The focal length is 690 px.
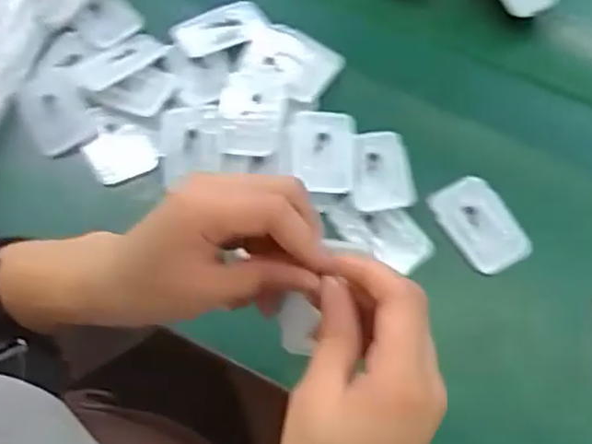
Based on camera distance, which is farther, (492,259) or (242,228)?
(492,259)

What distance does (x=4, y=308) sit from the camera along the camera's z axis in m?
0.364

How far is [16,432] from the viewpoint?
0.965ft

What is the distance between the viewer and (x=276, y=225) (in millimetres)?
319

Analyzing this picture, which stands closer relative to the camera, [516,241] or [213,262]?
[213,262]

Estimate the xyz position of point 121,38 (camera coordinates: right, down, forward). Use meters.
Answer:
(-0.138, -0.146, 0.552)

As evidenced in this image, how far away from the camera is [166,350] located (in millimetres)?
564

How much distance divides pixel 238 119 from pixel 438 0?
0.666 feet

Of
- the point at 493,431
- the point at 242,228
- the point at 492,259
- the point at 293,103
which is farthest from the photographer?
the point at 293,103

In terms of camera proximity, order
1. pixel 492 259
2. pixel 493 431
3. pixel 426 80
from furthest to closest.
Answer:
pixel 426 80, pixel 492 259, pixel 493 431

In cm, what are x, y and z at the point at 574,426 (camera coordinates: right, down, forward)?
(17.2, 12.7, 41.6)

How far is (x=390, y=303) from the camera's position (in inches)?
11.24

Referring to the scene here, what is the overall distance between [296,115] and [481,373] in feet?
0.736

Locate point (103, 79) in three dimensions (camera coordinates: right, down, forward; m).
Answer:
(-0.144, -0.107, 0.522)

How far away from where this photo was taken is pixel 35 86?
0.522 m

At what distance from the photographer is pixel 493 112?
54.3 centimetres

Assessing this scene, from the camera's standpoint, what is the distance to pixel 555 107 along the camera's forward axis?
20.89 inches

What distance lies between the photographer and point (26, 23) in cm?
52.8

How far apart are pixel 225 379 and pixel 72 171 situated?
0.201m

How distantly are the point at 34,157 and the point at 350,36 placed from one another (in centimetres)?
27.1

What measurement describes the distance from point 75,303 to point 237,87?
239 mm

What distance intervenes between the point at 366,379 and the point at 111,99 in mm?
331

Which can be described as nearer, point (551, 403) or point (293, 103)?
point (551, 403)
